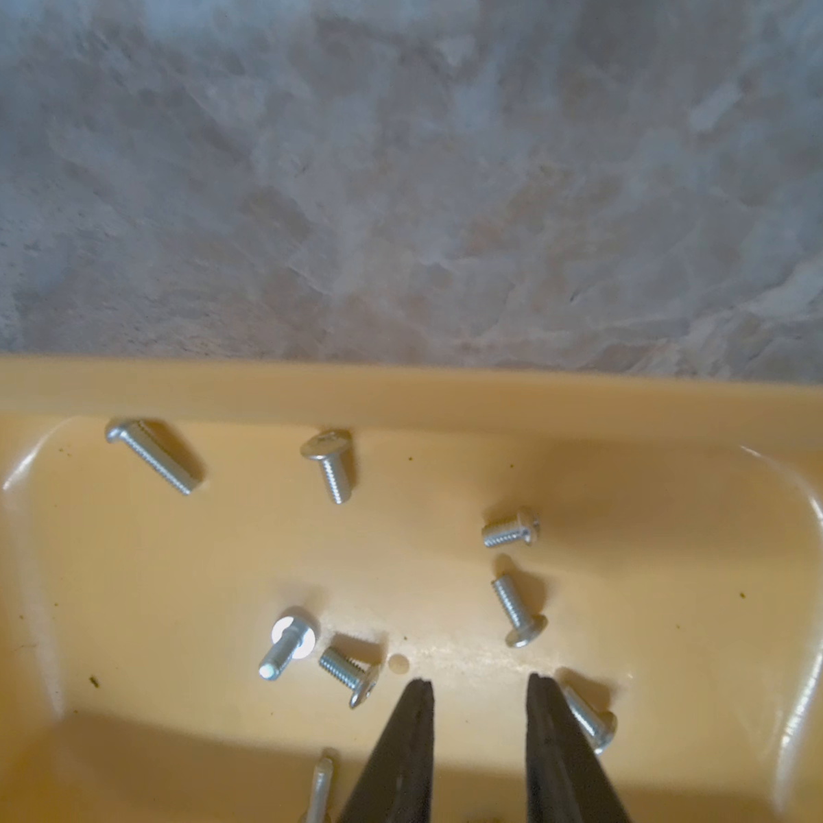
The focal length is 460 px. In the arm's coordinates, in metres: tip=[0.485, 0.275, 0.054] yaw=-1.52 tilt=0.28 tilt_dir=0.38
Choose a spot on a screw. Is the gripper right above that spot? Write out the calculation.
Screw: pixel (529, 627)
Where the gripper would land: (493, 614)
Error right in the picture ≈ 0.010 m
Error up in the picture ≈ -0.004 m
Picture right, in the arm's axes = (cos(yaw), sin(yaw)) = (cos(-1.52), sin(-1.52)) = (0.051, -0.999)
Picture up, in the arm's axes = (-sin(yaw), cos(yaw)) = (0.999, 0.051)
Move = error right × picture right + error up × picture up = 0.010 × (0.051, -0.999) + (-0.004) × (0.999, 0.051) = (-0.003, -0.010) m
Goal = tip + move = (0.485, 0.275) + (-0.003, -0.010) = (0.482, 0.265) m
Distance to move = √((-0.003)² + (-0.010)²) = 0.010 m
Lined up (within 0.02 m)? 0.010 < 0.02, so yes
